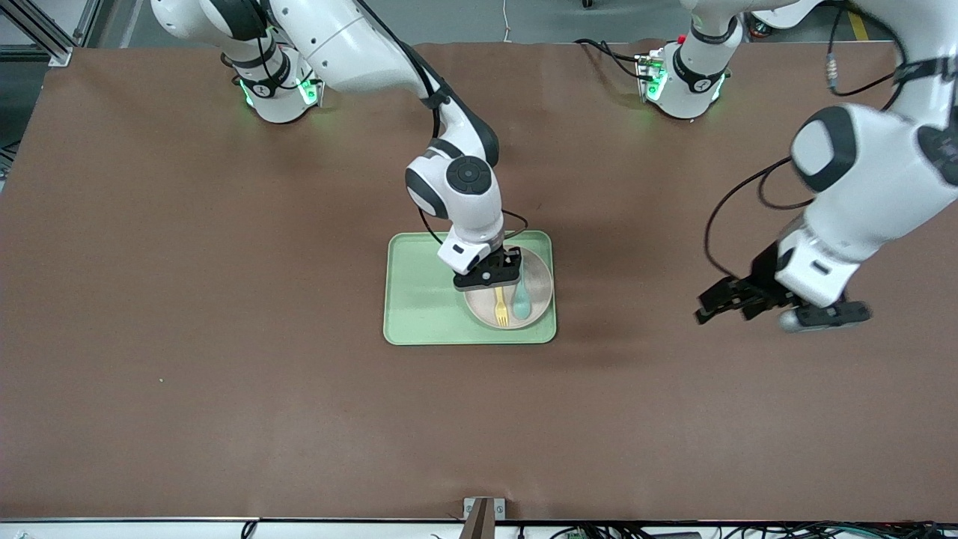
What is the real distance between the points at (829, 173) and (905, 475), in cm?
79.7
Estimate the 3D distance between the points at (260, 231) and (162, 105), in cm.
49.5
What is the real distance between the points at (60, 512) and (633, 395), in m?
1.176
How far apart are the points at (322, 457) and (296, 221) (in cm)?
55.1
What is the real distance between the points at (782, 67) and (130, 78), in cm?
178.3
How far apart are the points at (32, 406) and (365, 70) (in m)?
1.026
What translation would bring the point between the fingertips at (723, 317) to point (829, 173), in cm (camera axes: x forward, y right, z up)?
-21.6, 1.2, 18.2
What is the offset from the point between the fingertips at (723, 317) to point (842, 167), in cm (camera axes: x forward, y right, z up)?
-22.7, 1.8, 18.6
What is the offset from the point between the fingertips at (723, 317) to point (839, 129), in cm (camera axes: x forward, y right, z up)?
-22.1, 1.9, 23.0
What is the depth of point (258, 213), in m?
1.215
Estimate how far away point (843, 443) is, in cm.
99.5
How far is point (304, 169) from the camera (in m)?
1.259
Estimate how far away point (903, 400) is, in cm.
102.1
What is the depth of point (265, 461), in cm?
100.8
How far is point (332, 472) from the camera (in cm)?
99.9
